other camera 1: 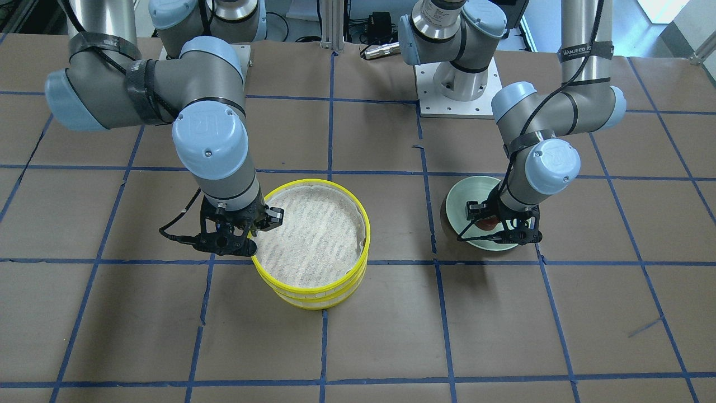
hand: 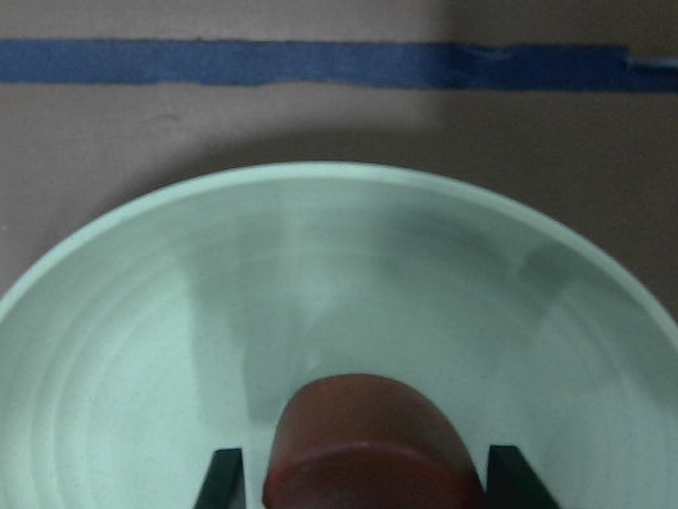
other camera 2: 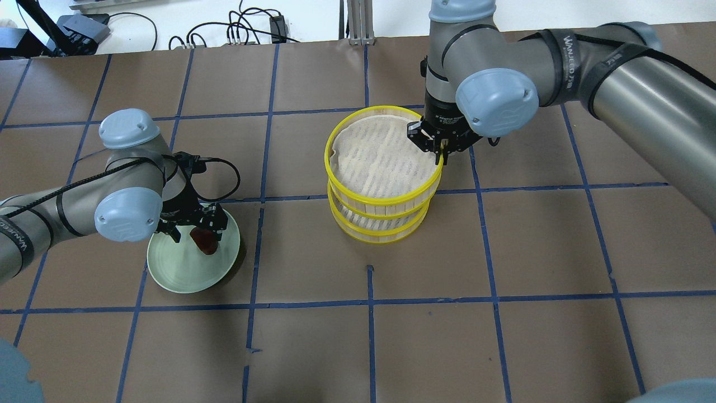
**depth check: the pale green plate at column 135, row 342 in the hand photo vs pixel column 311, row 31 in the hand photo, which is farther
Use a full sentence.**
Measured from the camera, the farther of the pale green plate at column 135, row 342 in the hand photo and pixel column 311, row 31 in the hand photo is the pale green plate at column 135, row 342 in the hand photo.

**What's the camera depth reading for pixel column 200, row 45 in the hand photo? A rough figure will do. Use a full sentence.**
Seen from the camera, pixel column 200, row 45 in the hand photo lies at a depth of 14 cm.

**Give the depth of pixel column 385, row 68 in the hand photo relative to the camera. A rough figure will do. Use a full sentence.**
Pixel column 385, row 68 in the hand photo has a depth from the camera of 14 cm.

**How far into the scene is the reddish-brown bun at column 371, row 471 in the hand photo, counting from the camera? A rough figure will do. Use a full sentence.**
The reddish-brown bun at column 371, row 471 in the hand photo lies at roughly 13 cm from the camera.

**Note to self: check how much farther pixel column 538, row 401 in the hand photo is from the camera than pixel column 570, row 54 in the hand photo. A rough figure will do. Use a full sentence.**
Pixel column 538, row 401 in the hand photo is farther from the camera than pixel column 570, row 54 in the hand photo by 2 cm.

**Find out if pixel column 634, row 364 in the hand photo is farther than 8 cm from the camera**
Yes.

